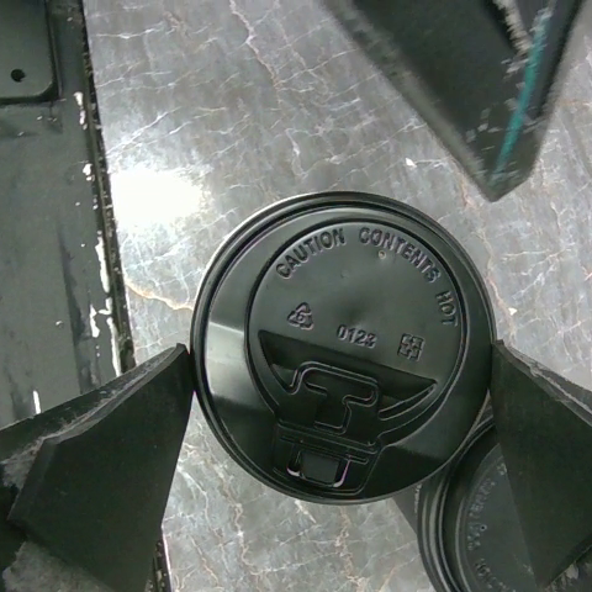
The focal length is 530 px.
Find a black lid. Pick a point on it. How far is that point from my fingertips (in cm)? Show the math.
Where the fingertips would meet: pixel (339, 357), depth: about 15.0 cm
Black lid: pixel (342, 326), depth: about 14.1 cm
Forward = object depth - fingertip depth = 14.1 - 15.0 = -0.9 cm
Right of the fingertips: about 0.1 cm
Down from the fingertips: about -0.9 cm
Total distance = sqrt(forward^2 + right^2 + down^2) = sqrt((-0.9)^2 + 0.1^2 + (-0.9)^2) = 1.3 cm
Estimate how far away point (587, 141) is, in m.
0.334
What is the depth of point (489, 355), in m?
0.148
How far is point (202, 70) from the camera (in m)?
0.277
